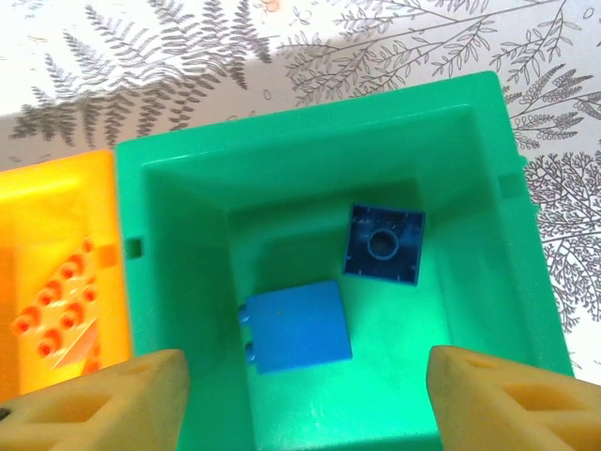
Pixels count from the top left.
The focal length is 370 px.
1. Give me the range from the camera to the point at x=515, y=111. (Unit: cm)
18.1 cm
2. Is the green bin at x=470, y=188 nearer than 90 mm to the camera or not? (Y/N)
N
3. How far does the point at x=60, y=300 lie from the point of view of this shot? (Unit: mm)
171 mm
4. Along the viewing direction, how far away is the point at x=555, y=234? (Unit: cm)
17.2 cm
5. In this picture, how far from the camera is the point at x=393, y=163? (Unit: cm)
14.6 cm
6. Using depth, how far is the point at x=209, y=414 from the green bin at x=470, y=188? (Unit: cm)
11.6 cm
